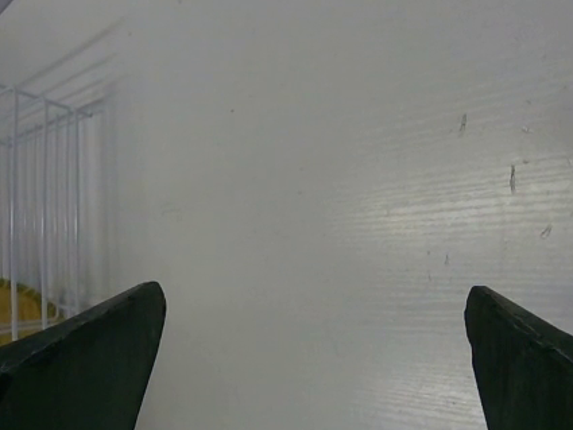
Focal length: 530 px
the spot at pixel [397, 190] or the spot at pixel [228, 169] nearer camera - the spot at pixel [397, 190]
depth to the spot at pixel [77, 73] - 22.4in
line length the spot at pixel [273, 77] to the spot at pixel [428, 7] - 4.6in
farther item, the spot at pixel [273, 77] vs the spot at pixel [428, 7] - the spot at pixel [273, 77]
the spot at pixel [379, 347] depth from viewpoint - 11.2in
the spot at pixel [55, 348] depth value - 3.9in
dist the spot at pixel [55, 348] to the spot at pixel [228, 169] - 11.4in
